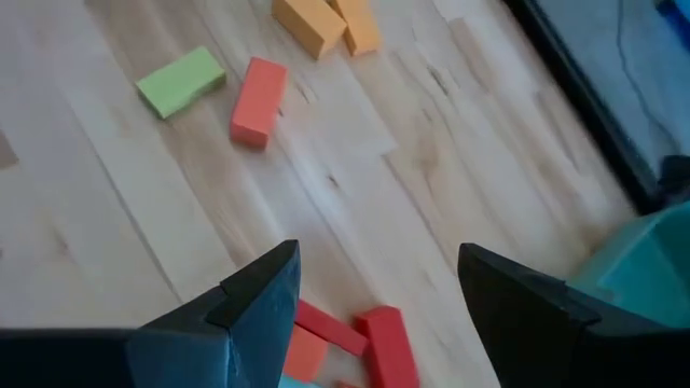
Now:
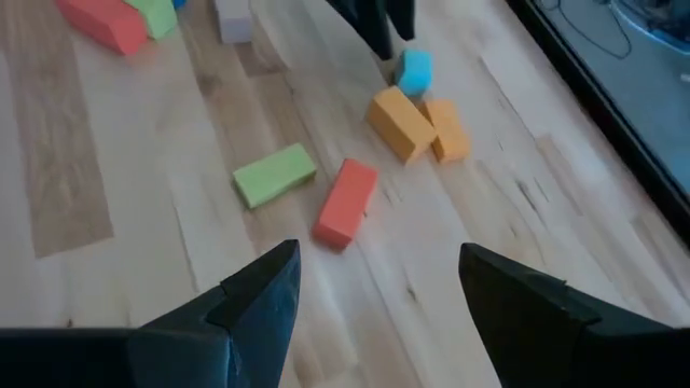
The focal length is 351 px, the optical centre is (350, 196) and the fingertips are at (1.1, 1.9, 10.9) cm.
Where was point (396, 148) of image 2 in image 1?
[305, 43]
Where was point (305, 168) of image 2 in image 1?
[213, 72]
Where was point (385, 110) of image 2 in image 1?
[288, 3]
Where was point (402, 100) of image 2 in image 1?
out of view
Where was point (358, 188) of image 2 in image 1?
[268, 86]
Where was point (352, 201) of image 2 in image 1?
[264, 99]
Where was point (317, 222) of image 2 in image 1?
[231, 124]
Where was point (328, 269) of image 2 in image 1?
[252, 170]
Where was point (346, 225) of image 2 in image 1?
[261, 124]
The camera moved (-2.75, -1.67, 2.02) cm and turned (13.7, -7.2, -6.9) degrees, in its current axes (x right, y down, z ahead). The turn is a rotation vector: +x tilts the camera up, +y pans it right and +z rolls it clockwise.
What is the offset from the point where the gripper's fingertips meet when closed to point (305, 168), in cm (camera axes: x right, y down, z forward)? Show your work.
In image 1: (213, 72)
Lens distortion: small
Corrected for the turn = (213, 72) rotated by (-13.7, 7.2, 6.9) degrees = (277, 152)
Parallax in x = 277 - 305 = -28 px
Pixels from centre = 277 - 350 = -73 px
Depth = (focal length * move right - pixels from centre * move ahead) / parallax = (351 * (-2.75) - (-73) * 2.02) / (-28) = (-965.25 - (-147.46)) / (-28) = -817.79 / (-28) = 29.2 cm
Right of the camera = (x - centre x) * depth / focal length = (305 - 350) * 29.2 / 351 = -3.7 cm
Down from the camera = (y - centre y) * depth / focal length = (168 - 196) * 29.2 / 351 = -2.3 cm
Offset = (right, down, depth) - fingertips = (-3.7, -2.3, 29.2) - (1.1, 1.9, 10.9) = (-4.8, -4.2, 18.3) cm
Would closing now pinch that exact spot? no
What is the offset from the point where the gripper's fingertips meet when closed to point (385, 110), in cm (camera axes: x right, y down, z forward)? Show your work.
In image 1: (288, 3)
Lens distortion: small
Corrected for the turn = (288, 3) rotated by (-13.7, 7.2, 6.9) degrees = (353, 100)
Parallax in x = 353 - 385 = -32 px
Pixels from centre = 353 - 350 = 3 px
Depth = (focal length * move right - pixels from centre * move ahead) / parallax = (351 * (-2.75) - 3 * 2.02) / (-32) = (-965.25 - 6.06) / (-32) = -971.31 / (-32) = 30.4 cm
Right of the camera = (x - centre x) * depth / focal length = (385 - 350) * 30.4 / 351 = 3.0 cm
Down from the camera = (y - centre y) * depth / focal length = (110 - 196) * 30.4 / 351 = -7.4 cm
Offset = (right, down, depth) - fingertips = (3.0, -7.4, 30.4) - (1.1, 1.9, 10.9) = (1.9, -9.3, 19.5) cm
Would closing now pinch that exact spot? no
